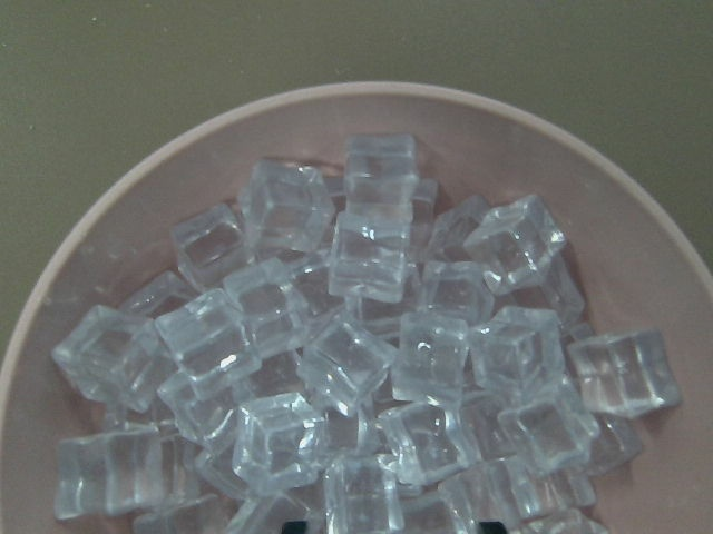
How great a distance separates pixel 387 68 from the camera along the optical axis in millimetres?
243

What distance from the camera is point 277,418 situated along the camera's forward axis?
0.552ft

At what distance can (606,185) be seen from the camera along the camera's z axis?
0.150 meters

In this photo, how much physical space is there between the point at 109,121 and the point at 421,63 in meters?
0.148

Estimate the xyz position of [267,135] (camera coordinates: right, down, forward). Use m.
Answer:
(-0.027, -0.040, 0.155)

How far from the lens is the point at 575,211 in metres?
0.165

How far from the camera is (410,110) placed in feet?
0.492

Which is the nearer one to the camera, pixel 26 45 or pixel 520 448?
pixel 520 448

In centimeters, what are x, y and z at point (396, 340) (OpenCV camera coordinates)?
(1.3, 2.4, 17.3)

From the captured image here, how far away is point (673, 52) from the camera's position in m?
0.246

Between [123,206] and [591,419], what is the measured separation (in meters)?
0.155

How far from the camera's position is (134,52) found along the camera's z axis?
0.242 m

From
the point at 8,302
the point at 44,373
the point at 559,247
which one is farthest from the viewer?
the point at 8,302

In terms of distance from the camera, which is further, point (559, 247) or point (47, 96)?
point (47, 96)

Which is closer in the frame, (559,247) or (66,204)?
(559,247)

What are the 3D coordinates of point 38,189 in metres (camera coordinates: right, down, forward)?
(-0.146, -0.037, 0.236)

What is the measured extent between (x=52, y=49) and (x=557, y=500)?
0.286 m

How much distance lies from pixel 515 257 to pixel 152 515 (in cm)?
14.5

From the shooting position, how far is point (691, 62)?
24.6 centimetres

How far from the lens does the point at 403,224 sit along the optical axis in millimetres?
169

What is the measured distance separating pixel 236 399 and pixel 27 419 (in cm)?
5.9

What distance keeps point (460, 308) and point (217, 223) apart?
0.282 feet

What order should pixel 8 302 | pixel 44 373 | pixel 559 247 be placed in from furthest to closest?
pixel 8 302 > pixel 559 247 > pixel 44 373
